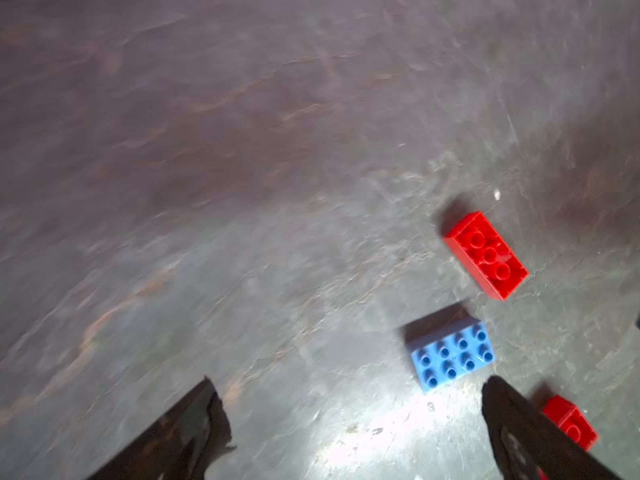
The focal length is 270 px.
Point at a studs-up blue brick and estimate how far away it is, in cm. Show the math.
Position in the image: (461, 352)
Opposite edges: (415, 367), (488, 338)
Apparent size = √((488 − 415)² + (367 − 338)²) = 79 px
Actual size ≈ 6.2 cm
Depth = focal length × actual size ÷ apparent size = 270 × 6.2 ÷ 79 = 21.2 cm
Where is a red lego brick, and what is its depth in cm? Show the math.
Position in the image: (474, 241)
Opposite edges: (459, 222), (513, 290)
Apparent size = √((513 − 459)² + (290 − 222)²) = 87 px
Actual size ≈ 6.8 cm
Depth = focal length × actual size ÷ apparent size = 270 × 6.8 ÷ 87 = 21.1 cm
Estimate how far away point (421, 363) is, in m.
0.210
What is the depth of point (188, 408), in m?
0.079
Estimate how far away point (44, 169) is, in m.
0.204
